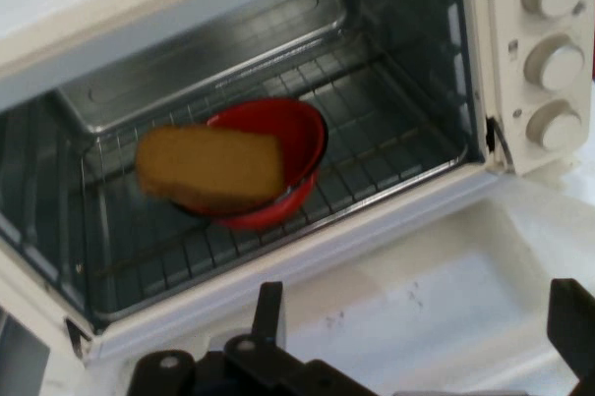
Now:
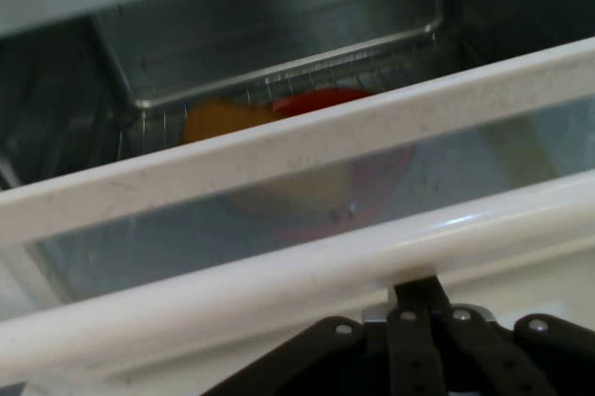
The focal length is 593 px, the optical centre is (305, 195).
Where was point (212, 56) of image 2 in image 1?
[151, 77]
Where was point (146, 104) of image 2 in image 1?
[98, 129]
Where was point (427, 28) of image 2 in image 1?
[334, 25]
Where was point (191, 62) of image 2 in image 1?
[132, 85]
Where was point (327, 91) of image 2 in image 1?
[252, 102]
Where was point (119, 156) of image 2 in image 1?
[84, 182]
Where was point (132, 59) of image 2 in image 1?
[79, 91]
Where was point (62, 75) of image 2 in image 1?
[22, 122]
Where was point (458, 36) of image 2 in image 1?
[361, 28]
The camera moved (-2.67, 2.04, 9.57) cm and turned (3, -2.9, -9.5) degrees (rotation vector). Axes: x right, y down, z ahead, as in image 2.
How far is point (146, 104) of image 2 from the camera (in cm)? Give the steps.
Same point in image 1: (98, 129)
Lens distortion: small
With the camera's turn undone = (98, 129) rotated by (-3, 2.9, 9.5) degrees = (143, 131)
Shift in y = 131 - 104 = 27 px
Pixels from centre = 131 - 195 = -64 px
Depth = (focal length * move down - pixels from centre * move ahead) / shift = (593 * 2.04 - (-64) * 9.57) / 27 = (1209.72 - (-612.48)) / 27 = 1822.2 / 27 = 67.5 cm
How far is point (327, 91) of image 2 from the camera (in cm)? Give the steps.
Same point in image 1: (252, 102)
Lens distortion: small
With the camera's turn undone = (252, 102) rotated by (-3, 2.9, 9.5) degrees = (296, 129)
Shift in y = 129 - 91 = 38 px
Pixels from centre = 129 - 195 = -66 px
Depth = (focal length * move down - pixels from centre * move ahead) / shift = (593 * 2.04 - (-66) * 9.57) / 38 = (1209.72 - (-631.62)) / 38 = 1841.34 / 38 = 48.5 cm
